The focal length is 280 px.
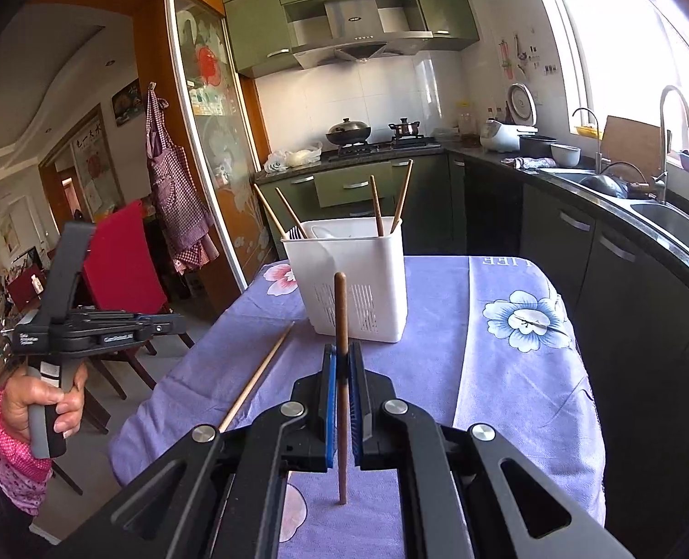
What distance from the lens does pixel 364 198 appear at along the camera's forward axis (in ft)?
5.469

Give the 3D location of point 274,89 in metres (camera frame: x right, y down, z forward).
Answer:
(-0.553, -1.546, 1.851)

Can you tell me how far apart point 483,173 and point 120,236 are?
1684mm

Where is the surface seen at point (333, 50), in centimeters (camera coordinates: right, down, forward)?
(-5.8, -153.5, 142.1)

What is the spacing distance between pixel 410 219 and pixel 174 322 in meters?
1.778

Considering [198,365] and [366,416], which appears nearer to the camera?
[366,416]

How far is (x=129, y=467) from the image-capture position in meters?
0.224

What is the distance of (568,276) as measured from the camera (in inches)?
26.13

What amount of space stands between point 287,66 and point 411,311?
2192 mm

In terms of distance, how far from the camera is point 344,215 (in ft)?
5.996

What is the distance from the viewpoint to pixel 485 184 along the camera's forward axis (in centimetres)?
117.8

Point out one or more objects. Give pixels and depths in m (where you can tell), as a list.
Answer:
- slim dark brown wooden chopstick [341,396]
- purple flowered tablecloth [514,396]: 0.253 m

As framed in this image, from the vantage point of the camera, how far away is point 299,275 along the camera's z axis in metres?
0.361

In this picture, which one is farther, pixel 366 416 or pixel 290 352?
pixel 290 352

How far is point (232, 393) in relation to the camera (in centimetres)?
33.6

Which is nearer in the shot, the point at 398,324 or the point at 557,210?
the point at 398,324

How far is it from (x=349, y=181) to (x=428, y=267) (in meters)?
1.246

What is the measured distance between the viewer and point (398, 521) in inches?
6.76
